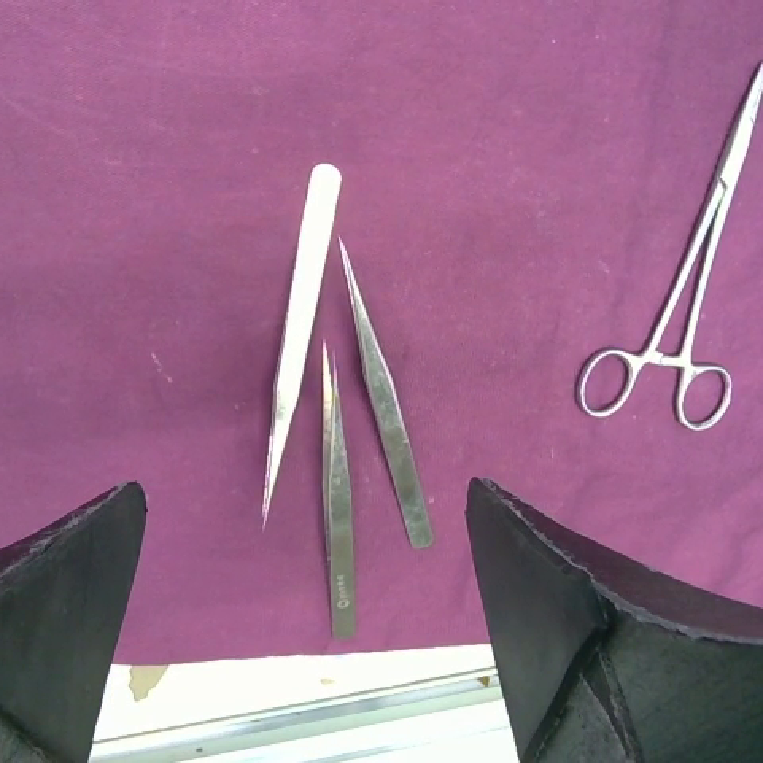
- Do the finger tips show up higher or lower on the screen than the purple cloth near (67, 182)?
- Lower.
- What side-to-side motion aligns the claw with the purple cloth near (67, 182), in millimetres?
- Left: 80 millimetres.
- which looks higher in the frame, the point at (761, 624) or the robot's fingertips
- The robot's fingertips.
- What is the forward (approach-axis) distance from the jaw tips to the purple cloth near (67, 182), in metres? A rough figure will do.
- 0.10 metres.
